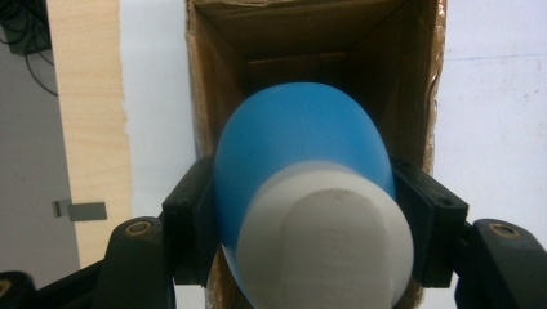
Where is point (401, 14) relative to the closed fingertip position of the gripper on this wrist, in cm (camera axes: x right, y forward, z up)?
(5.0, 1.6, 7.3)

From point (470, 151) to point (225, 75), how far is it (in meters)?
0.251

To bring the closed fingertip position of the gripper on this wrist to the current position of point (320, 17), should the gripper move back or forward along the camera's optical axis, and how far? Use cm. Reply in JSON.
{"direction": "forward", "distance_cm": 2.3}

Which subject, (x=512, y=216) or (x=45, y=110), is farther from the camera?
(x=45, y=110)

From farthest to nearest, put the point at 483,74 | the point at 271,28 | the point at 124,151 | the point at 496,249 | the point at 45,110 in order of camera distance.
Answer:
1. the point at 45,110
2. the point at 124,151
3. the point at 483,74
4. the point at 271,28
5. the point at 496,249

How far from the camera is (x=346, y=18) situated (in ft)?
0.473

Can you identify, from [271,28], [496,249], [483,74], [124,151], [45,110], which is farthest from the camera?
[45,110]

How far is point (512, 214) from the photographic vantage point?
0.902ft

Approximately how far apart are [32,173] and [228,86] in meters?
1.244

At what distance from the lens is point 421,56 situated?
112 millimetres

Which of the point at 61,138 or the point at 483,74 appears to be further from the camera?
the point at 61,138

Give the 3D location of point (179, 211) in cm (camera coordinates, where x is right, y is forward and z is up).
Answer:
(-2.3, 6.9, -1.4)

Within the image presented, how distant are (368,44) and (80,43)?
295mm

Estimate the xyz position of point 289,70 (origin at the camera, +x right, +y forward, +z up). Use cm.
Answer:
(1.5, 26.2, 8.0)

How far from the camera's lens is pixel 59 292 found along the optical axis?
6.1 cm

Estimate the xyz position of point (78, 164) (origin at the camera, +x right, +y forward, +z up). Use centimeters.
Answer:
(-21.9, 31.2, -1.0)

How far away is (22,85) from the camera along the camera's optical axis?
1.008 metres

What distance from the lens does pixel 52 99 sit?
39.53 inches

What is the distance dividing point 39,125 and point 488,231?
4.350 ft

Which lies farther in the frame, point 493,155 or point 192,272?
point 493,155

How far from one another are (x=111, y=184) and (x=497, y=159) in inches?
15.84

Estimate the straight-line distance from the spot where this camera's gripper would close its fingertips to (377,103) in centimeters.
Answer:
8.1

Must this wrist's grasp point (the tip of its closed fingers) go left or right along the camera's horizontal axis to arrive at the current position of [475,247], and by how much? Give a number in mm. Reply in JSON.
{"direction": "right", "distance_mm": 38}

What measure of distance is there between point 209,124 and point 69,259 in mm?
1287

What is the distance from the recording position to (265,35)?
0.165 meters

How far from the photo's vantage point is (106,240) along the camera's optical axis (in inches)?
12.55

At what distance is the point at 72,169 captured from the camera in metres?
0.313
